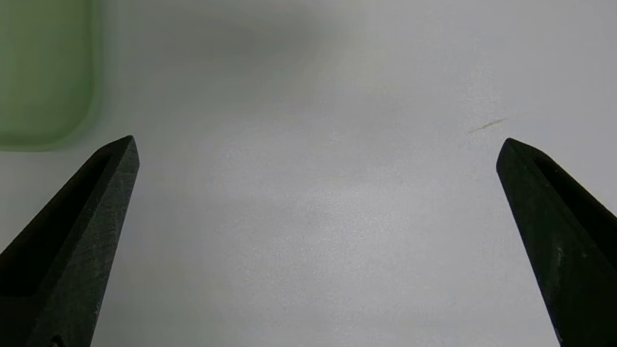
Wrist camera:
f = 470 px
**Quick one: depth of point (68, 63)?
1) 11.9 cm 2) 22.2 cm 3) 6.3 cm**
2) 22.2 cm

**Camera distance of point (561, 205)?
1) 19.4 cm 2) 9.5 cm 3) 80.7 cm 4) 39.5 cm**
2) 9.5 cm

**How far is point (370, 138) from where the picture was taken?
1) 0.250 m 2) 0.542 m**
1) 0.250 m

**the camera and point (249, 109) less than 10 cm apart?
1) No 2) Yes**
1) No

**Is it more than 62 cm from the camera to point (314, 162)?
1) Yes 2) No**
2) No

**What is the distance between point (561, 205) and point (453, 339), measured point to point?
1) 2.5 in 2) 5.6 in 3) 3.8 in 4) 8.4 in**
4) 8.4 in

